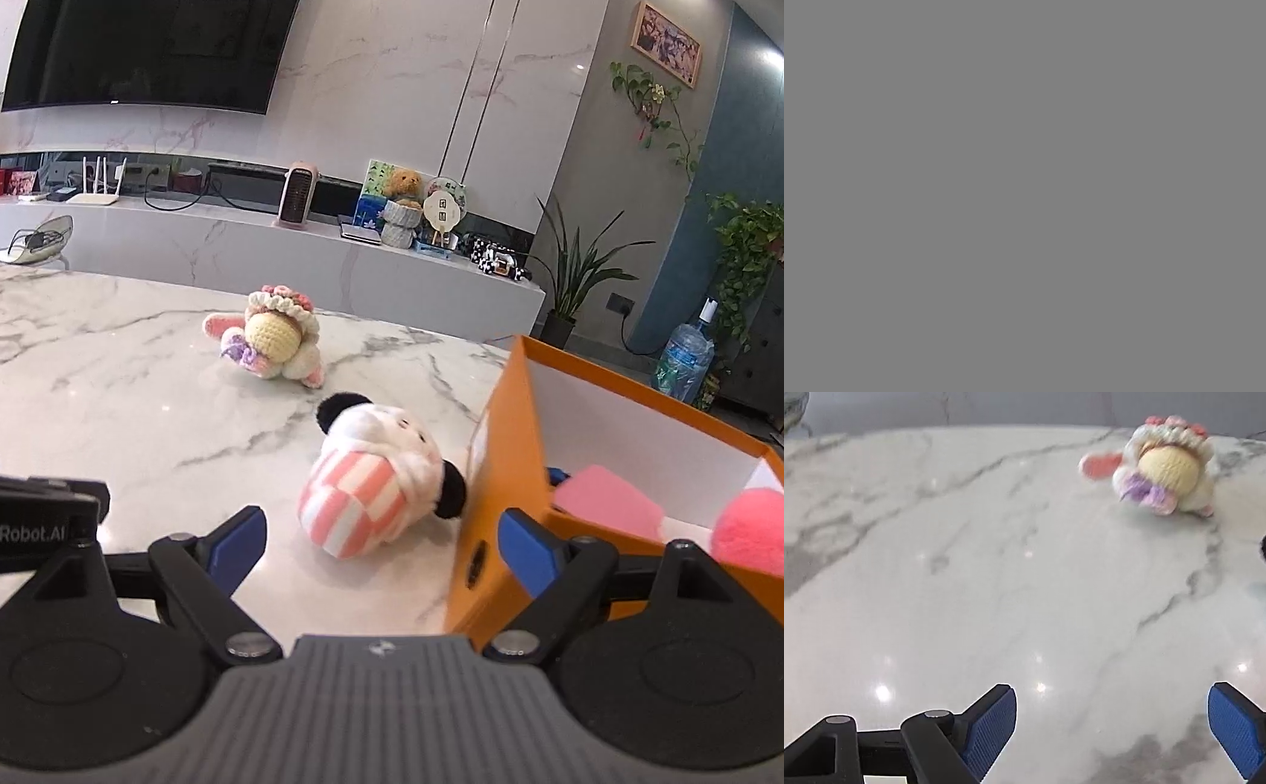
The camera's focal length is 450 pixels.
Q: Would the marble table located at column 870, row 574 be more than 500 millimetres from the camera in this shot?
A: No.
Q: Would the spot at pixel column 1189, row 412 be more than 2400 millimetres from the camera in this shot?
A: No.
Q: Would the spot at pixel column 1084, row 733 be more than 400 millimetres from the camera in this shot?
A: No.
